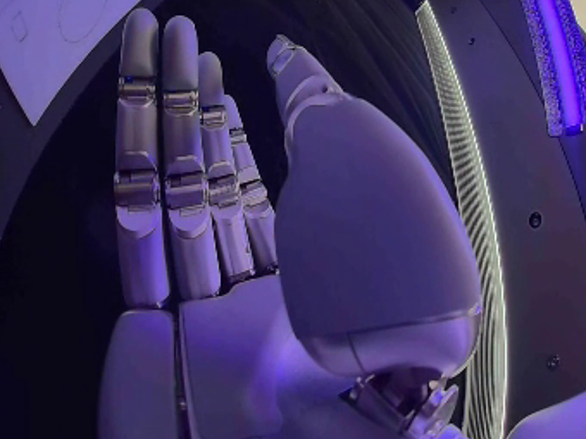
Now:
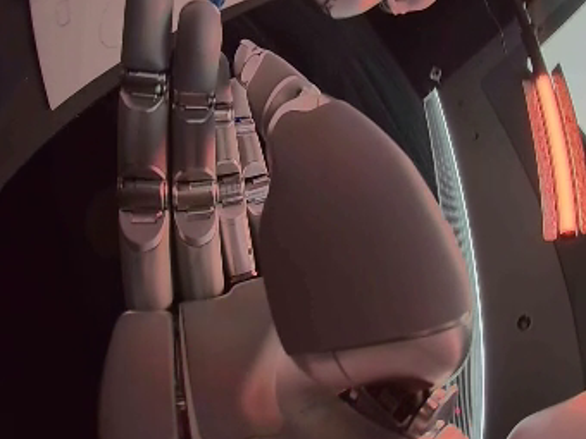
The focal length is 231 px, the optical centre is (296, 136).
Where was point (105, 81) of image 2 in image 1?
[82, 76]
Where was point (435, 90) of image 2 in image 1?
[426, 0]
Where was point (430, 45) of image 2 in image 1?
out of view
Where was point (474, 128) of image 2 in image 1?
[470, 33]
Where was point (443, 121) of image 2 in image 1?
[438, 30]
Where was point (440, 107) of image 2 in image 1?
[433, 17]
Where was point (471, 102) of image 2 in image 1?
[464, 7]
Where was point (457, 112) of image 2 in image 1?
[451, 19]
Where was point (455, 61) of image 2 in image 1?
out of view
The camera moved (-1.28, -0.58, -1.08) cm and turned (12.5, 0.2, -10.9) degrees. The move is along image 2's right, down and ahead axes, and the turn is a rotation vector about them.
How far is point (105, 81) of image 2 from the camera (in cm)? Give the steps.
Match in image 1: (82, 76)
Lens distortion: too large to triangulate
Estimated depth ~ 20.7 cm
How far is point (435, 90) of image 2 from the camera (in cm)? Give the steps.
Match in image 1: (426, 0)
Lens distortion: too large to triangulate
Estimated depth ~ 294.5 cm
